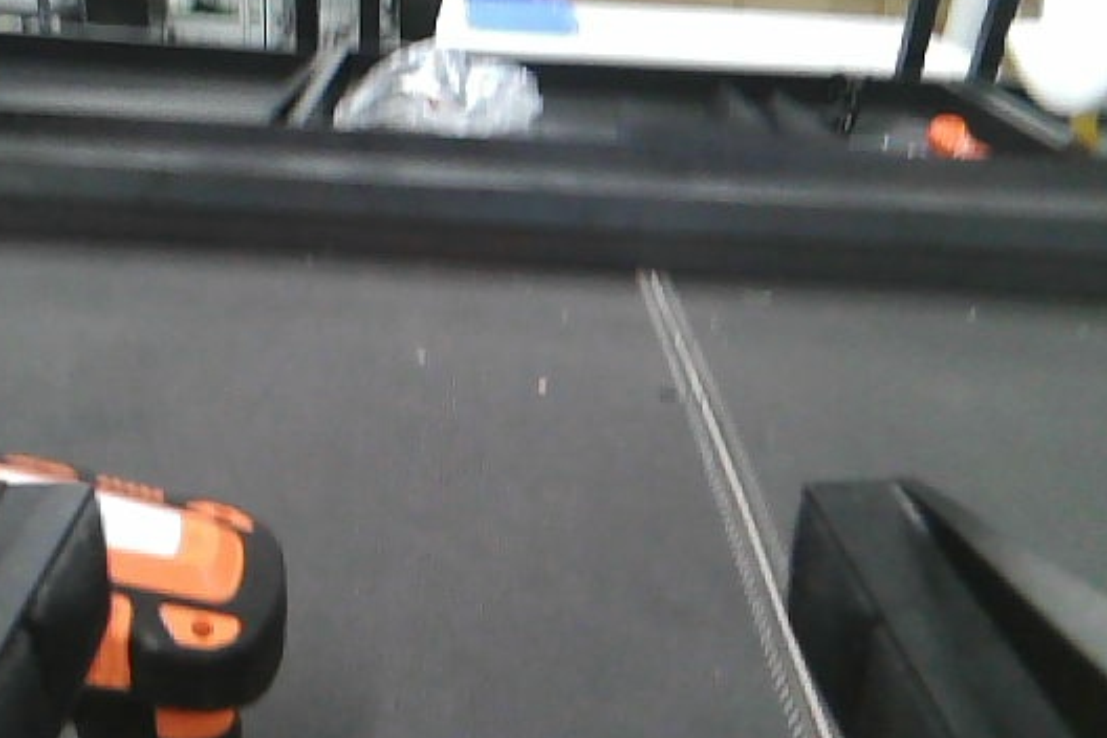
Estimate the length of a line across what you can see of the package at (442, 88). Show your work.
True span ≈ 28.5 cm
Opposite edges: (360, 83), (539, 96)
Span in pixels = √((539 − 360)² + (96 − 83)²) = 179 px
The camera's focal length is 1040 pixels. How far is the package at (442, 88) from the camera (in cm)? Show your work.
Depth = focal length × true span ÷ span in pixels = 1040 × 28.5 ÷ 179 = 165.6 cm
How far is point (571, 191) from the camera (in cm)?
89.5
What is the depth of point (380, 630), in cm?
51.5
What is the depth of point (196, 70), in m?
1.796
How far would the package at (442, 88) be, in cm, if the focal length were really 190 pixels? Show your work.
Depth = focal length × true span ÷ span in pixels = 190 × 28.5 ÷ 179 = 30.3 cm
